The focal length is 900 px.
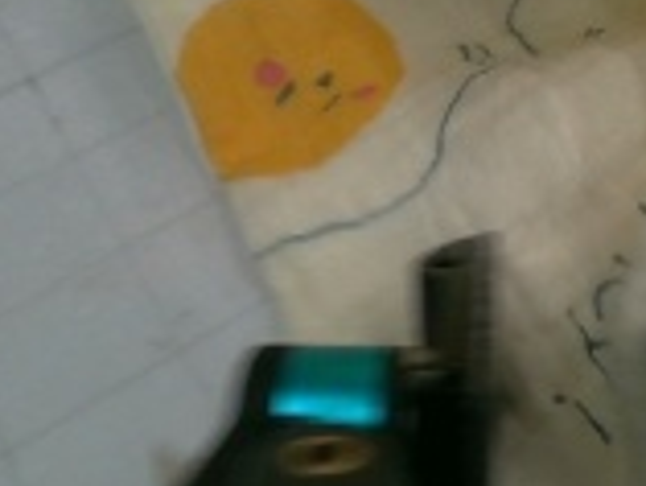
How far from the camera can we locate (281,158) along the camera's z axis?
0.118m

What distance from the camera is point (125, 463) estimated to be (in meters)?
0.113

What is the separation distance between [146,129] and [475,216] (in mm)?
60

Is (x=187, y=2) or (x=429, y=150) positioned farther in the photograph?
(x=187, y=2)

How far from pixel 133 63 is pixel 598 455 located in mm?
98

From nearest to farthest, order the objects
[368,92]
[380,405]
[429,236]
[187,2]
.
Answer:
[380,405], [429,236], [368,92], [187,2]

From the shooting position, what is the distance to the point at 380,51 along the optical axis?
0.432 feet

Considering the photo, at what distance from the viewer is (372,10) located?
0.455ft

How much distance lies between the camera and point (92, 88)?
0.150 meters

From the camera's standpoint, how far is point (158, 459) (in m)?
0.113

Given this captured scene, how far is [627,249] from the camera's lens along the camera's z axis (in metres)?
0.098

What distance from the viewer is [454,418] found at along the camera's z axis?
7.3 cm

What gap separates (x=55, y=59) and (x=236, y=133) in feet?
0.151

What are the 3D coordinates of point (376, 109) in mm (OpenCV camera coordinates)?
(8, -18, 123)

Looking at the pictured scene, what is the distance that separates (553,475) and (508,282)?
0.87 inches

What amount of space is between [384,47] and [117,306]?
52 millimetres

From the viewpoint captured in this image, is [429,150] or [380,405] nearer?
[380,405]

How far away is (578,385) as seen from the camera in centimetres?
8.9

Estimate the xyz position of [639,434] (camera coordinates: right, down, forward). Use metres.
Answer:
(0.031, 0.019, 0.085)

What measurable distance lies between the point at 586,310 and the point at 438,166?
29 mm

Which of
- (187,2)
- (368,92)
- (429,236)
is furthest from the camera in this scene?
(187,2)

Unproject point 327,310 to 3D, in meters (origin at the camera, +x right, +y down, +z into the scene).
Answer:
(0.001, 0.007, 0.100)

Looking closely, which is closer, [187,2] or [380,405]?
[380,405]
